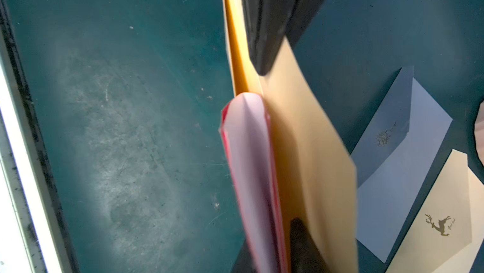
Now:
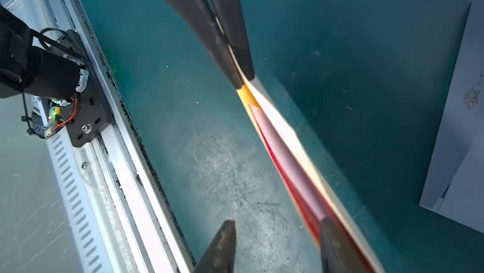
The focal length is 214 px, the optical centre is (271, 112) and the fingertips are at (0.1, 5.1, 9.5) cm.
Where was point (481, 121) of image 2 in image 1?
[386, 158]
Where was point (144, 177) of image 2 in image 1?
[3, 90]
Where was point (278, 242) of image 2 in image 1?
[187, 215]
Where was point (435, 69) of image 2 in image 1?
[364, 104]
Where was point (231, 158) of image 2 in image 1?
[157, 112]
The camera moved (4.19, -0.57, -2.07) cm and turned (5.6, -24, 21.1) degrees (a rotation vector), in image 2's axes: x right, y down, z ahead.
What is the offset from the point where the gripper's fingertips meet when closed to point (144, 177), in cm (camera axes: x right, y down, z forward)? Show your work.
In image 1: (3, 90)
Lens distortion: small
Corrected for the turn = (3, 90) rotated by (-5.6, 24, -21.1) degrees = (167, 171)
Parallax in x = 167 - 144 = 23 px
Pixels from centre = 167 - 271 = -104 px
Depth = (focal length * move right - pixels from centre * move ahead) / parallax = (214 * 4.19 - (-104) * (-2.07)) / 23 = (896.66 - 215.28) / 23 = 681.38 / 23 = 29.6 cm
Right of the camera ~ -17.6 cm
Down from the camera ~ 8.4 cm
From the fingertips = (right, down, depth) - fingertips = (-17.6, 8.4, 29.6) - (0.1, 5.1, 9.5) = (-17.7, 3.3, 20.1) cm
Is that point where the fingertips would close? no
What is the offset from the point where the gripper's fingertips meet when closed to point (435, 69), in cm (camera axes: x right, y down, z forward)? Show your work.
In image 1: (364, 104)
Lens distortion: small
Corrected for the turn = (364, 104) rotated by (-5.6, 24, -21.1) degrees = (491, 61)
Parallax in x = 491 - 435 = 56 px
Pixels from centre = 491 - 271 = 220 px
Depth = (focal length * move right - pixels from centre * move ahead) / parallax = (214 * 4.19 - 220 * (-2.07)) / 56 = (896.66 - (-455.4)) / 56 = 1352.06 / 56 = 24.1 cm
Right of the camera ~ 18.5 cm
Down from the camera ~ -4.5 cm
From the fingertips = (right, down, depth) - fingertips = (18.5, -4.5, 24.1) - (0.1, 5.1, 9.5) = (18.4, -9.6, 14.6) cm
Is that point where the fingertips would close? no
